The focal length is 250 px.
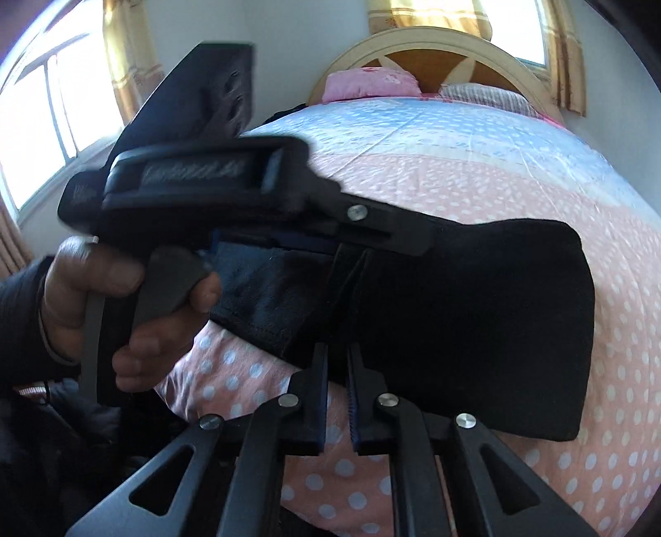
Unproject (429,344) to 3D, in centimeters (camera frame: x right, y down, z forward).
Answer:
(4.7, 2.9, 11.5)

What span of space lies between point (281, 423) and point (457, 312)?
3.76 inches

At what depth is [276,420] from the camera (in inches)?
2.52

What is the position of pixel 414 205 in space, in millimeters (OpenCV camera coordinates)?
(79, -76, 231)

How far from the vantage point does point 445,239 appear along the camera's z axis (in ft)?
0.513

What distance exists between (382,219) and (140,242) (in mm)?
91

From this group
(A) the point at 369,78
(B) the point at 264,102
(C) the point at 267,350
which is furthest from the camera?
(B) the point at 264,102

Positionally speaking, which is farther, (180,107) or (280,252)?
(280,252)

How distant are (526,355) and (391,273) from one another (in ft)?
0.299

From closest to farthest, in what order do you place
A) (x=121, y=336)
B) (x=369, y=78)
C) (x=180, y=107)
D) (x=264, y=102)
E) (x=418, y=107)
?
(x=180, y=107)
(x=121, y=336)
(x=418, y=107)
(x=369, y=78)
(x=264, y=102)

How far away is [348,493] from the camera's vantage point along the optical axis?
0.094m

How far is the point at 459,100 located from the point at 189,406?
5.148ft

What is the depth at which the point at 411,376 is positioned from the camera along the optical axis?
0.114 metres

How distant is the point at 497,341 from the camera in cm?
10.2

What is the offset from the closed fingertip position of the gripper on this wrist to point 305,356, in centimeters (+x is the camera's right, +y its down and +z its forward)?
(-1.8, 0.6, 1.4)

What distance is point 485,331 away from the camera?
0.346 feet

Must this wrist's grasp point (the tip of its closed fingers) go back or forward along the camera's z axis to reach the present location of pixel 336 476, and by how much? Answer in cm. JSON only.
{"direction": "back", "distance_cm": 2.8}

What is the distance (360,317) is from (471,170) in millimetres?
302

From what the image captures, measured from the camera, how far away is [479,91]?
3.033 feet

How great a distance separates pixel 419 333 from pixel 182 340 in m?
0.121

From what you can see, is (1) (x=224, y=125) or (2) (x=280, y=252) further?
(2) (x=280, y=252)

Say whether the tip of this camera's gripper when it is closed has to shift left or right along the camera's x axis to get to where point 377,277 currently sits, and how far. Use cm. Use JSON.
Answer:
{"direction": "right", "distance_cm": 2.5}

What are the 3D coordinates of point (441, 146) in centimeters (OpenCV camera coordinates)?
(20.3, -25.8, 39.2)

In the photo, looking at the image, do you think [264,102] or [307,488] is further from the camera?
[264,102]

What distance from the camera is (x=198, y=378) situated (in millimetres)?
152

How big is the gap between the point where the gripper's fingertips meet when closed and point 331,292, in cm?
4.3

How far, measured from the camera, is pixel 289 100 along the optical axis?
176.0 cm
